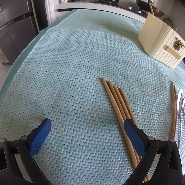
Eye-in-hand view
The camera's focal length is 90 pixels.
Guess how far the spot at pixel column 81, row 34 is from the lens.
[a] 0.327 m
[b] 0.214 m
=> [b] 0.214 m
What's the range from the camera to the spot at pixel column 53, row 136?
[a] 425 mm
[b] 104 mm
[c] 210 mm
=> [b] 104 mm
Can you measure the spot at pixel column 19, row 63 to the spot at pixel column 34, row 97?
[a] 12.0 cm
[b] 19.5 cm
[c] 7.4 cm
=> [a] 12.0 cm
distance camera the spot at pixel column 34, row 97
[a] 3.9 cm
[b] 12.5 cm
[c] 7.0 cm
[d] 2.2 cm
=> [b] 12.5 cm
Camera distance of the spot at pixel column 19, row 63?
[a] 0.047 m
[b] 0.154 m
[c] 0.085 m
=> [b] 0.154 m
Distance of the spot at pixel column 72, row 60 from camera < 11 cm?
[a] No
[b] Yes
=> [a] No
